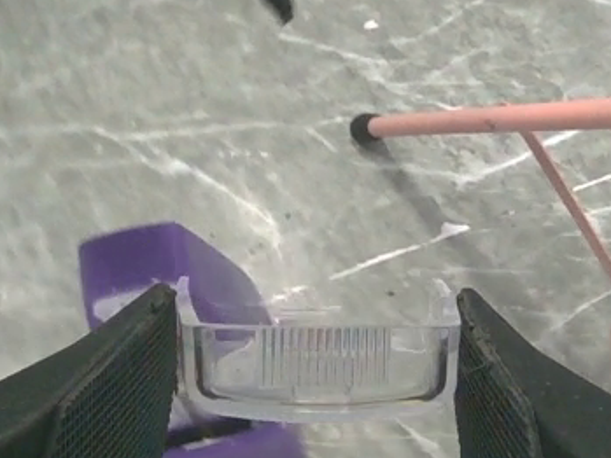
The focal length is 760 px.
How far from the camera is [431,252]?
0.487 meters

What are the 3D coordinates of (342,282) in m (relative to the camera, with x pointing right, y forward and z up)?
(0.024, 0.481, -0.033)

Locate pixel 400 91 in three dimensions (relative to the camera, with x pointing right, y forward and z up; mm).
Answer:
(68, 541, 99)

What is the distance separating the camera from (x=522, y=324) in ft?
1.525

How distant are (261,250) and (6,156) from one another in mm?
191

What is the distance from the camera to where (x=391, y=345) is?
5.43 inches

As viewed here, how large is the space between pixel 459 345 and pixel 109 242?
0.178m

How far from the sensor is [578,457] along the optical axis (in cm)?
6.9

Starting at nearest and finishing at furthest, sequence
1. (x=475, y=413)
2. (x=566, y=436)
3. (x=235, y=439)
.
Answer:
(x=566, y=436), (x=475, y=413), (x=235, y=439)

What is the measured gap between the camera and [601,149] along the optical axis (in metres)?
0.516

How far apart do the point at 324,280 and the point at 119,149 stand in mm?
171

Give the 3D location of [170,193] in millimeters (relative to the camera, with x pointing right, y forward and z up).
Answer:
(-89, 512, 24)

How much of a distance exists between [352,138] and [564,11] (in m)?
0.200

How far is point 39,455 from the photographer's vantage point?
8.3cm

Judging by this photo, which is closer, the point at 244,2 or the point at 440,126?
the point at 440,126

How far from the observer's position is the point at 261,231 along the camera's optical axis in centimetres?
49.8

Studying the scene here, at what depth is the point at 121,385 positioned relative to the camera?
0.110 m

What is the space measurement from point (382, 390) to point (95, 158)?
1.392 ft

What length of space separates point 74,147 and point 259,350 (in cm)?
42.6

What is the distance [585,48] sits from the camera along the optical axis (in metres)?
0.554

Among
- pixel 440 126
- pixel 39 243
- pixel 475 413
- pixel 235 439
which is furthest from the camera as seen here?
pixel 39 243

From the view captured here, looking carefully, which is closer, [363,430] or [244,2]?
[363,430]
